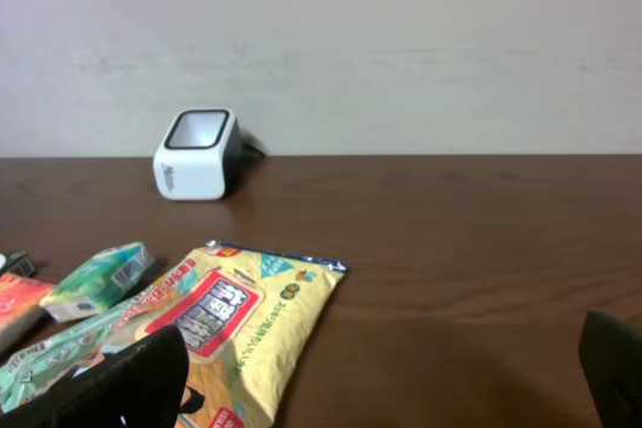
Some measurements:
Distance from the fingertips to the teal packet at x=105, y=278: 310 millimetres.
